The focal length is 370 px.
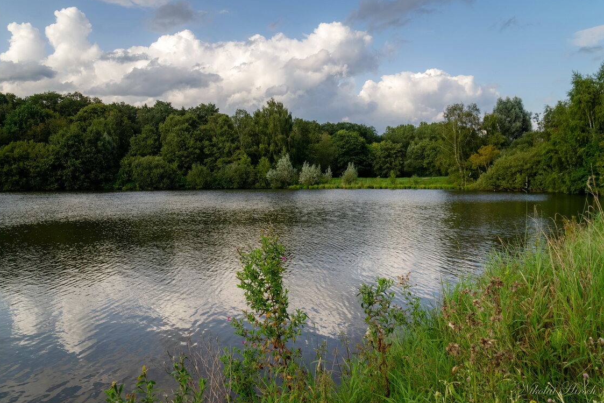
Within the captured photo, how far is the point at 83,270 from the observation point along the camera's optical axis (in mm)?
12049

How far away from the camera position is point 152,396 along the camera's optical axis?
10.9 ft

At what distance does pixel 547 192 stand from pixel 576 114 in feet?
30.3

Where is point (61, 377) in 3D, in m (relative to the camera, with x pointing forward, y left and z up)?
(5.72, 3.76, -2.75)

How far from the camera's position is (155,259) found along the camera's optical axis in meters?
13.6

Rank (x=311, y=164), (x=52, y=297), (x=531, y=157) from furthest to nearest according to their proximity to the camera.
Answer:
(x=311, y=164) > (x=531, y=157) > (x=52, y=297)

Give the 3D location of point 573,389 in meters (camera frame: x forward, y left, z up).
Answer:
(3.56, -2.60, -1.80)

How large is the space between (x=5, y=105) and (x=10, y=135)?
1112 cm

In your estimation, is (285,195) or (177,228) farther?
(285,195)

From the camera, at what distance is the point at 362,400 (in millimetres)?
4168

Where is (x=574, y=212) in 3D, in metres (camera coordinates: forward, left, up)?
(23.24, -16.97, -0.71)

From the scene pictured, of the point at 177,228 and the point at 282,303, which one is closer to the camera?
the point at 282,303

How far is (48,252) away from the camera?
14.7 meters

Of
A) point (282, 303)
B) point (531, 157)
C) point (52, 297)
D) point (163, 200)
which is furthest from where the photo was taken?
point (531, 157)

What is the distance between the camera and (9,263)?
12812mm

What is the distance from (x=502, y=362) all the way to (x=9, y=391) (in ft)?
21.6

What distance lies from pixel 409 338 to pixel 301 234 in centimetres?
1276

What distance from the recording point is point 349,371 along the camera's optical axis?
515 centimetres

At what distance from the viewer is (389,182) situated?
62498 millimetres

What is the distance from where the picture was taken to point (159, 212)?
93.3ft

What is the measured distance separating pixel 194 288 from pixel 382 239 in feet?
31.1

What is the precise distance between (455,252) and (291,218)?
1249cm

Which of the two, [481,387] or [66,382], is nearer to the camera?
[481,387]
